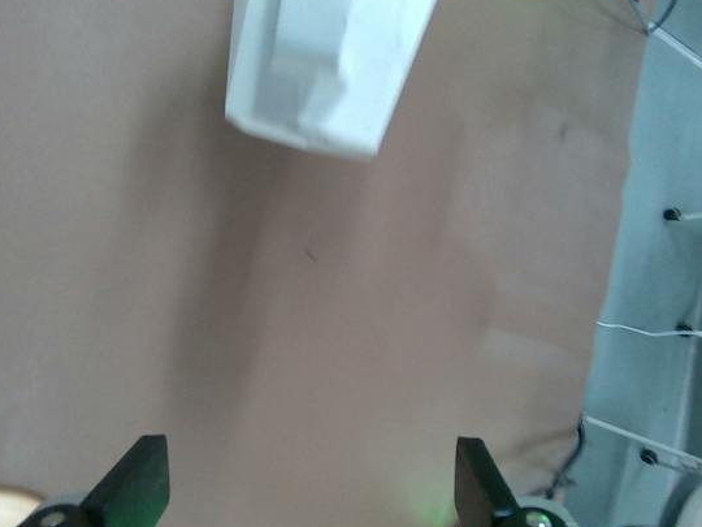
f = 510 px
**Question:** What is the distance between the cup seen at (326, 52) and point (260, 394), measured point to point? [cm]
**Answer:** ~45.5 cm

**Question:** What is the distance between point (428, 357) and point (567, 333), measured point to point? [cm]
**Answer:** ~25.9 cm

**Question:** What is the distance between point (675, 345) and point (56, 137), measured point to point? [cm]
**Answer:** ~235.8 cm

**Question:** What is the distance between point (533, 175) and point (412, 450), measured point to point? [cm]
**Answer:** ~42.9 cm

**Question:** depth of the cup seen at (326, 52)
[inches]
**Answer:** ~6.5 in

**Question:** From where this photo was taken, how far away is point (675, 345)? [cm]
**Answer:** ~210.4 cm

